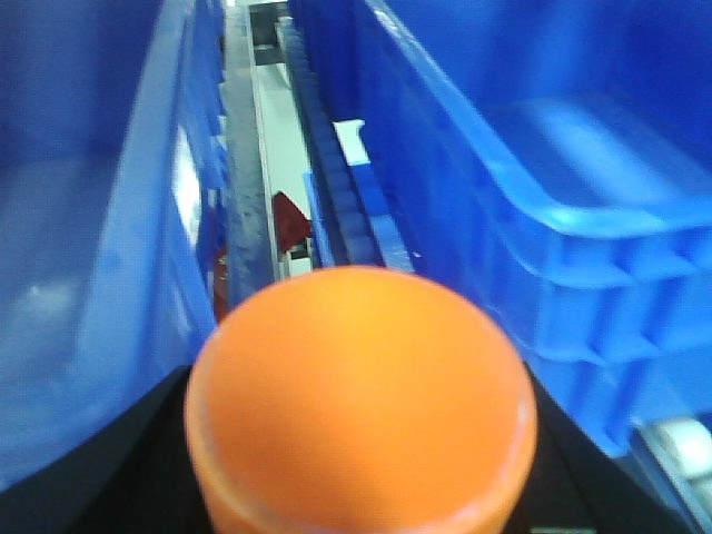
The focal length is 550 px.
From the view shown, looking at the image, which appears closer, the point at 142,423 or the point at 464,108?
the point at 142,423

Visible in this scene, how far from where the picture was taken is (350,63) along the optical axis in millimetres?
576

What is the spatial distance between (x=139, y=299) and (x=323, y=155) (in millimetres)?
421

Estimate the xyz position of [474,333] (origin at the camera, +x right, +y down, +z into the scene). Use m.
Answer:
(0.020, 0.014, 0.085)

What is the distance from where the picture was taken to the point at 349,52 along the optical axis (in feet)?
1.868

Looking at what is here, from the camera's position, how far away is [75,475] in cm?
7.3

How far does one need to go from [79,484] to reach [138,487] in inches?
0.45

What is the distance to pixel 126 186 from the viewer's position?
0.189 m

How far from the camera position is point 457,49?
22.88 inches

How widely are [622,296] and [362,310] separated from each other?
0.172m

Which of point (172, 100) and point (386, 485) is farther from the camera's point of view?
point (172, 100)

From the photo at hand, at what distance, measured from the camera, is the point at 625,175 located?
511 mm

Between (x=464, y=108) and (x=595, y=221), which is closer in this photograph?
(x=595, y=221)

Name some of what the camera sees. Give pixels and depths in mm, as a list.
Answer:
- cylindrical capacitor [358, 395]: 75 mm

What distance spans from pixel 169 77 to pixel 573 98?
0.504 metres

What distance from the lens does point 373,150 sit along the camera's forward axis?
0.525 meters

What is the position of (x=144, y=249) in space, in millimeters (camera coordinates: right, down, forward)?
(-59, 3, 166)

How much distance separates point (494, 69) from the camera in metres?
0.603
